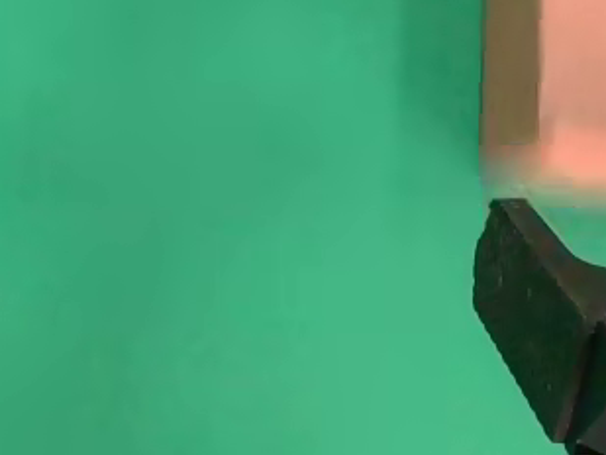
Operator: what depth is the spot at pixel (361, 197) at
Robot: 39.5 cm
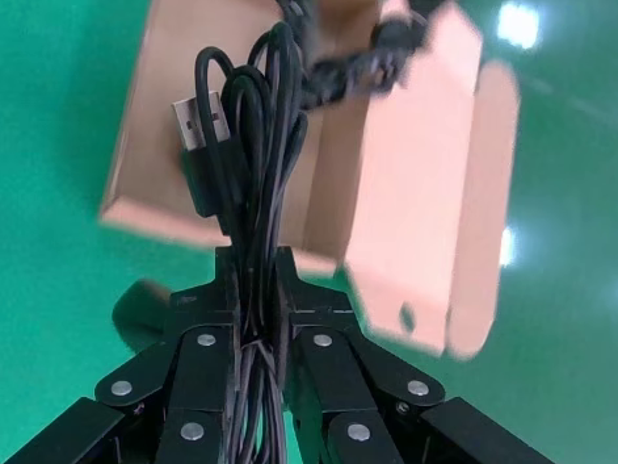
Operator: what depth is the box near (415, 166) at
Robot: 54.1 cm
